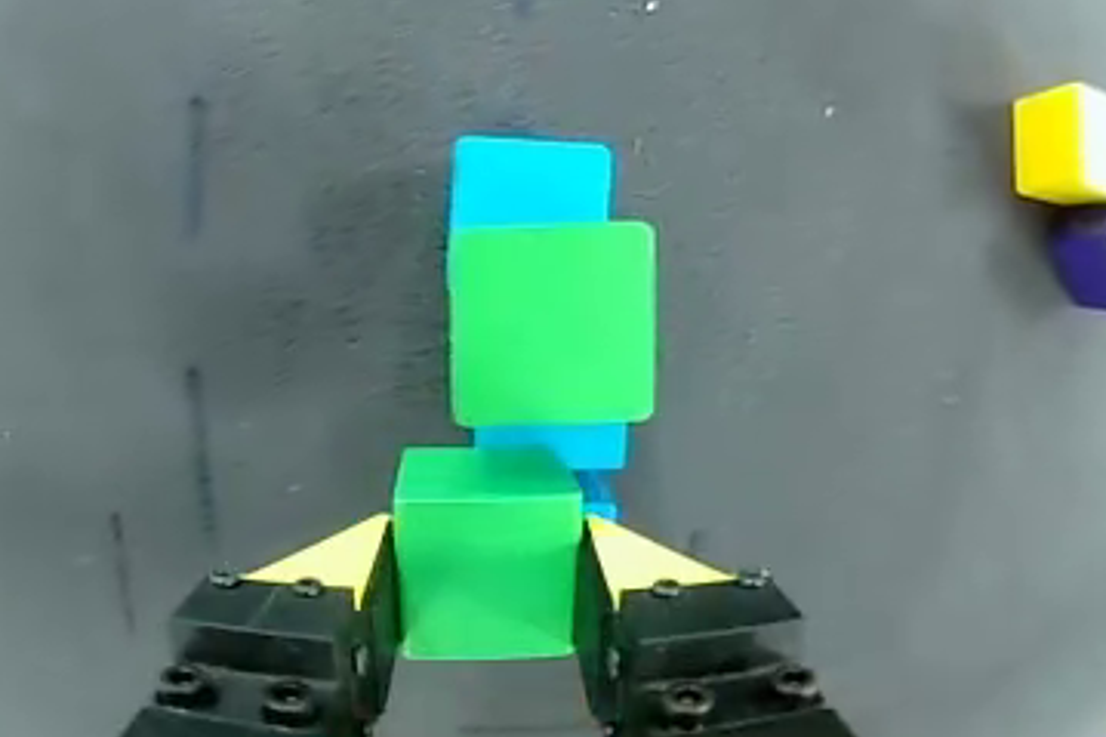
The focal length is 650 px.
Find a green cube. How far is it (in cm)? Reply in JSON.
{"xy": [549, 303], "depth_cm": 9.3}
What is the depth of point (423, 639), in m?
0.10
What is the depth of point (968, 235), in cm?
15.0
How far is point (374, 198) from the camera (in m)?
0.15
